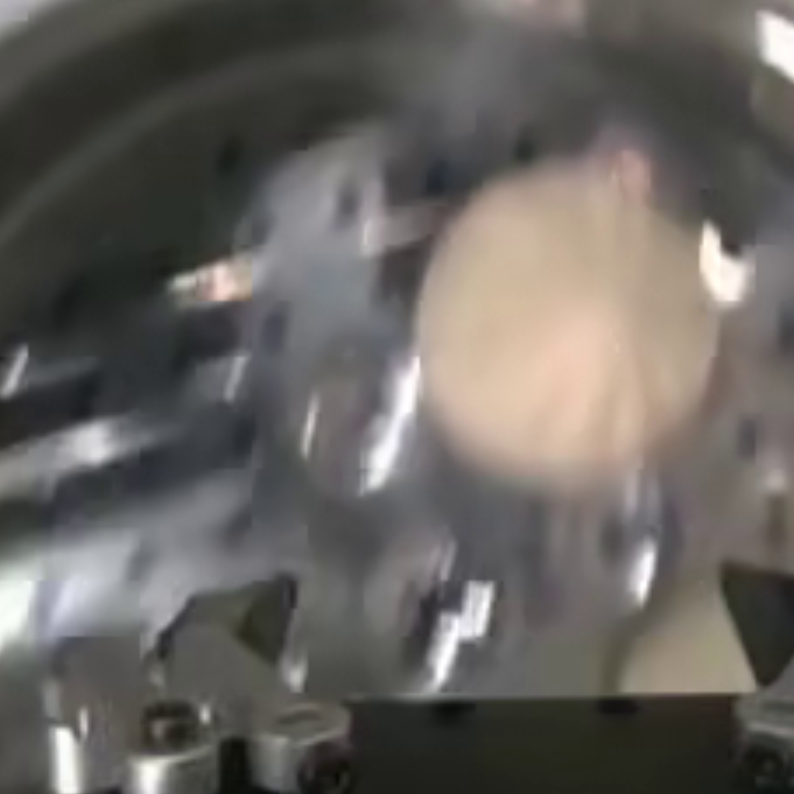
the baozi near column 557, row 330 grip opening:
72 mm.
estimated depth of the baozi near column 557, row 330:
266 mm.
